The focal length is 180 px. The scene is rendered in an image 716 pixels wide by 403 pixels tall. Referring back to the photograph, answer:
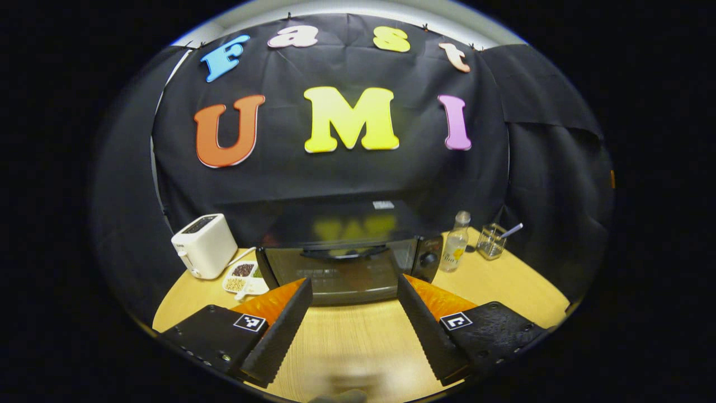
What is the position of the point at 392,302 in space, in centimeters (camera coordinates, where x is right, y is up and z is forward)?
(7.8, -24.0, 32.7)

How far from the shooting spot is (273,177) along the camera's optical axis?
54.6 cm

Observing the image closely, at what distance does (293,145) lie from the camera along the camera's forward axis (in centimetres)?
53.7

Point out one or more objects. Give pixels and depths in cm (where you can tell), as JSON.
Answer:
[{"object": "spoon", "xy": [512, 230]}, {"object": "yellow label", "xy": [455, 242], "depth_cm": 37.5}, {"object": "white plastic toaster", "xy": [205, 245]}]

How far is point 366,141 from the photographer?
587 millimetres

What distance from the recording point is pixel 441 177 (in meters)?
0.675

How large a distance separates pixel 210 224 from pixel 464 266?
732 mm

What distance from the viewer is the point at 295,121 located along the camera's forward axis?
51.5cm

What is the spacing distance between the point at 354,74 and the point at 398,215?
603 millimetres

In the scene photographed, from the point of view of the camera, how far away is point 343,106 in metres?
0.534

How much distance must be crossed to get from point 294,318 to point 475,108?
98.2cm

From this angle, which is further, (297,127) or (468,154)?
(468,154)

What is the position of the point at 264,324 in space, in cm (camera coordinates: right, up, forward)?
(-4.7, -7.0, 6.3)

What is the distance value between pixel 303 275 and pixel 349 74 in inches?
28.82

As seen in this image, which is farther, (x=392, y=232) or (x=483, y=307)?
(x=392, y=232)

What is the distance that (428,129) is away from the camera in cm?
59.6

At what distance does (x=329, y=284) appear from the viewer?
297mm

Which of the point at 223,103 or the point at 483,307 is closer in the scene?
the point at 483,307
